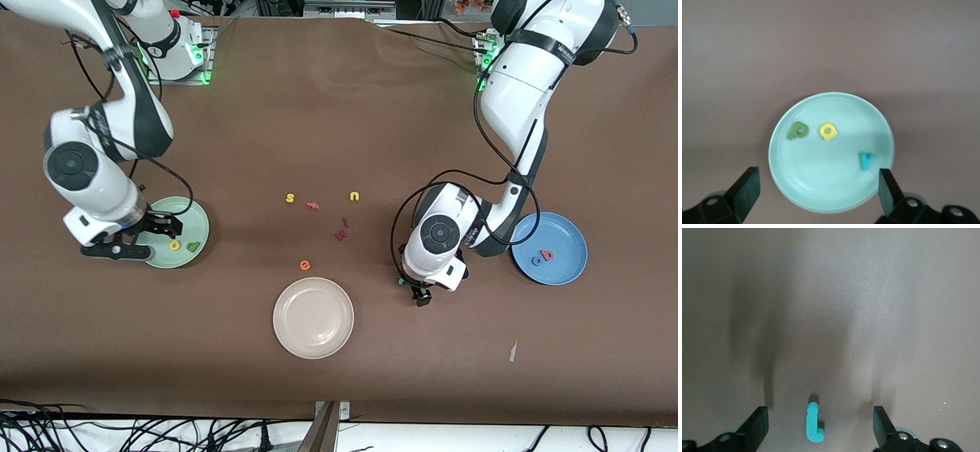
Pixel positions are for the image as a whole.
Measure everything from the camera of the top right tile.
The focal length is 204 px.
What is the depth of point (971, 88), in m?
0.363
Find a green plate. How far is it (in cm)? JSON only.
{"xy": [831, 192], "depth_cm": 35.2}
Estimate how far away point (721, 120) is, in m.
0.320
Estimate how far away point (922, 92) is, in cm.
35.4
